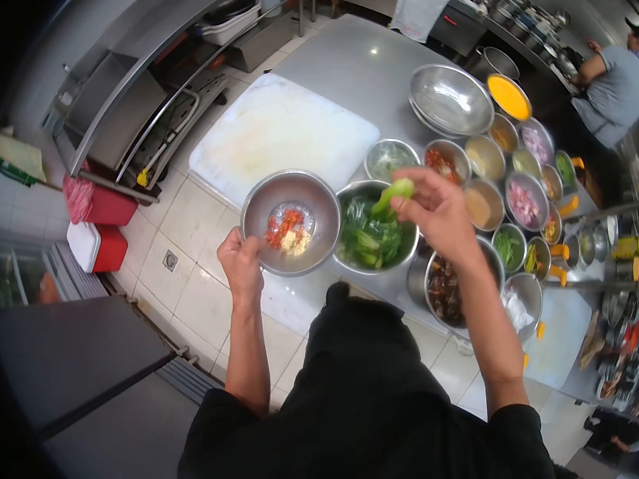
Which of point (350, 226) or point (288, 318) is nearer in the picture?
point (350, 226)

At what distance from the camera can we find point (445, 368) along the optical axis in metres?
1.256

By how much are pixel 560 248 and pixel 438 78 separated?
0.578 meters

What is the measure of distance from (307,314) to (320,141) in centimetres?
107.2

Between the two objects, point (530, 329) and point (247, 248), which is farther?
point (530, 329)

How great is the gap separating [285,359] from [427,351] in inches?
36.72

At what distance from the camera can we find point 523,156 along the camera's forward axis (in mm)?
491

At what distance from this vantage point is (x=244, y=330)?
344 mm

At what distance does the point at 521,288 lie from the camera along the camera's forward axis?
0.489 metres

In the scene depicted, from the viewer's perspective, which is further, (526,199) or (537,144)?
(537,144)

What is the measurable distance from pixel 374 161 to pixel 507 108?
1.463ft

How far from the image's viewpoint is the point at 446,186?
0.815ft

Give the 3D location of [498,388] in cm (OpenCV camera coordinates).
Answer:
(23.9, 21.4, 22.5)

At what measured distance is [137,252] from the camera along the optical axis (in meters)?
1.322

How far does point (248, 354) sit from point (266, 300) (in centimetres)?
102.5

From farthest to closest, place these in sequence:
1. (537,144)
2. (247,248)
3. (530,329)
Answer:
(537,144) → (530,329) → (247,248)

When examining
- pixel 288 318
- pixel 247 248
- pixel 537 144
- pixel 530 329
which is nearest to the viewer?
pixel 247 248

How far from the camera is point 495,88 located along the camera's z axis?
45.0cm

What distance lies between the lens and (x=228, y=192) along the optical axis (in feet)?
1.788

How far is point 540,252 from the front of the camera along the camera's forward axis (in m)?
0.463

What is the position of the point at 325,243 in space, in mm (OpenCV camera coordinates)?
(10, 6, 397)

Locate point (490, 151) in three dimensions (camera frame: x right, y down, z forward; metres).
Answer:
(0.442, -0.238, 0.500)

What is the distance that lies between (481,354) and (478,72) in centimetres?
150.7
